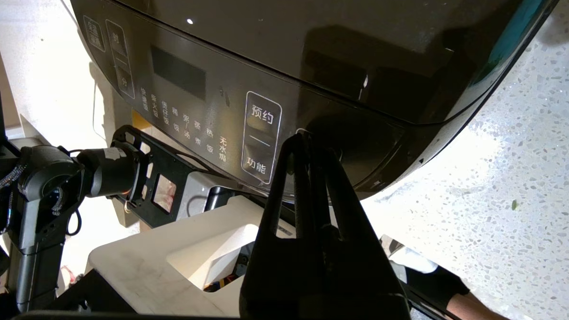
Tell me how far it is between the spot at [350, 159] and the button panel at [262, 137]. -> About 0.049 meters
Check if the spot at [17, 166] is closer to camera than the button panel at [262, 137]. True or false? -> False
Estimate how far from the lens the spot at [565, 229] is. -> About 0.250 meters
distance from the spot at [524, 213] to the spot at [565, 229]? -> About 0.028 meters
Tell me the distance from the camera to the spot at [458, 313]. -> About 0.318 meters
